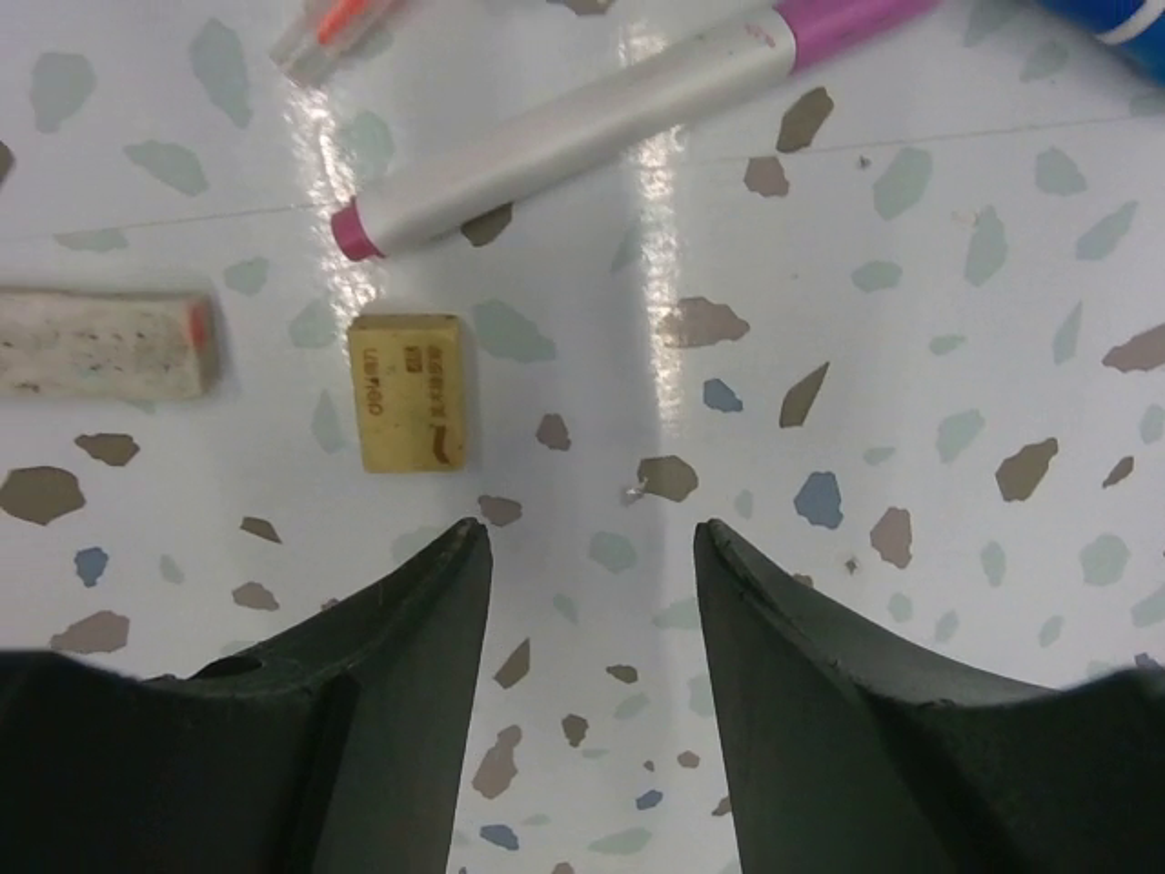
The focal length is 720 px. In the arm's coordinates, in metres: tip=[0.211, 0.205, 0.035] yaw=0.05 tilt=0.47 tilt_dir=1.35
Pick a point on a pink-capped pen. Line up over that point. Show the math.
Pink-capped pen: at (750, 53)
Spot straight below the gripper: (575, 474)
Gap right in the picture ≈ 0.031 m
Gap up in the picture ≈ 0.090 m
Picture right, in the arm's axes = (cos(yaw), sin(yaw)) = (cos(0.05), sin(0.05)) = (0.999, 0.050)
Picture up, in the arm's axes = (-sin(yaw), cos(yaw)) = (-0.050, 0.999)
Move = gap right · picture right + gap up · picture up = 0.031 · (0.999, 0.050) + 0.090 · (-0.050, 0.999) = (0.026, 0.091) m
Target = tip + move = (0.211, 0.205) + (0.026, 0.091) = (0.237, 0.296) m
Length of the move = √(0.026² + 0.091²) = 0.095 m
Lined up already (within 0.02 m)? 0.095 ≥ 0.02, so no
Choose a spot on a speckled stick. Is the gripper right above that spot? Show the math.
Speckled stick: at (131, 346)
Spot straight below the gripper: (575, 474)
Gap right in the picture ≈ -0.088 m
Gap up in the picture ≈ 0.038 m
Picture right, in the arm's axes = (cos(yaw), sin(yaw)) = (cos(0.05), sin(0.05)) = (0.999, 0.050)
Picture up, in the arm's axes = (-sin(yaw), cos(yaw)) = (-0.050, 0.999)
Move = gap right · picture right + gap up · picture up = -0.088 · (0.999, 0.050) + 0.038 · (-0.050, 0.999) = (-0.090, 0.034) m
Target = tip + move = (0.211, 0.205) + (-0.090, 0.034) = (0.121, 0.239) m
Length of the move = √((-0.090)² + 0.034²) = 0.096 m
Lined up (within 0.02 m)? 0.096 ≥ 0.02, so no
